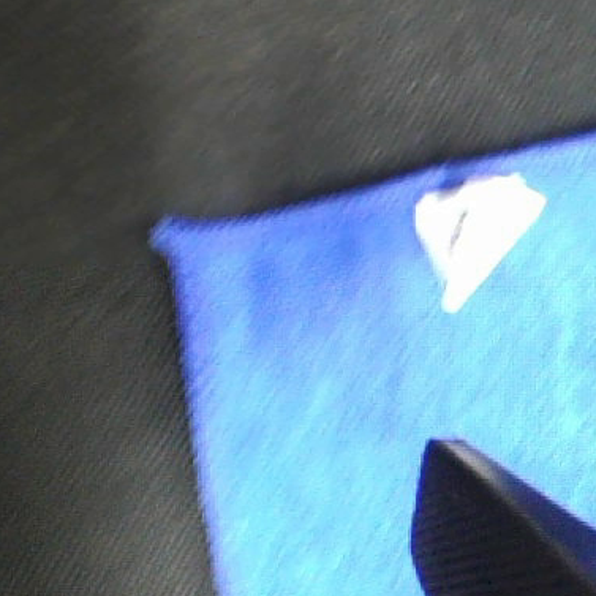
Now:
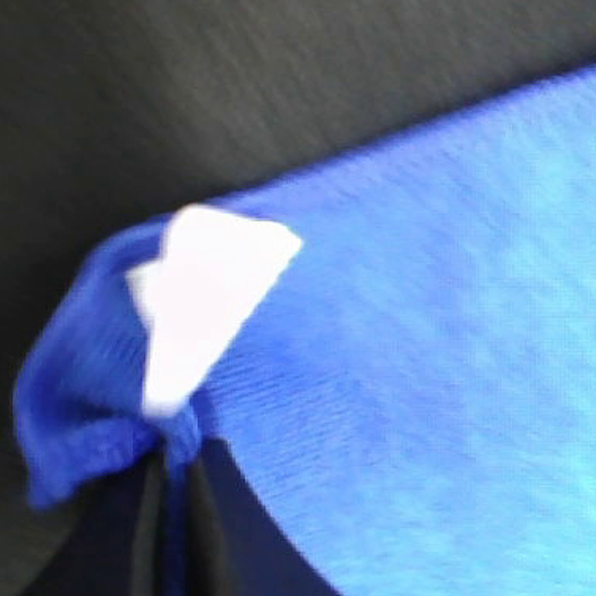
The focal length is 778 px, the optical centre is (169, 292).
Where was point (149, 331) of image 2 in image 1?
[413, 225]
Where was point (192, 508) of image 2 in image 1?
on the gripper
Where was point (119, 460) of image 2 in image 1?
on the gripper
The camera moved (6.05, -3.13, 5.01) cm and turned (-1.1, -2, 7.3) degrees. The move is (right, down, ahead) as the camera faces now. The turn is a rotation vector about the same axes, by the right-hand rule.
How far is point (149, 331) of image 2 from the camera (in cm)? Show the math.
Match in image 1: (413, 225)
Lens distortion: small
With the camera's turn undone = (413, 225) rotated by (1.1, 2, -7.3) degrees = (432, 176)
Disparity in x = 432 - 149 = 283 px
Pixels from centre = 432 - 169 = 263 px
Depth = (focal length · move right - pixels from centre · move ahead) / disparity = (778 · 6.05 - 263 · 5.01) / 283 = (4706.9 - 1317.63) / 283 = 3389.27 / 283 = 12.0 cm
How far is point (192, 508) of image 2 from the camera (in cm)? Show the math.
Match in image 1: it moves with the camera, so can't triangulate
Depth ≈ 9.8 cm
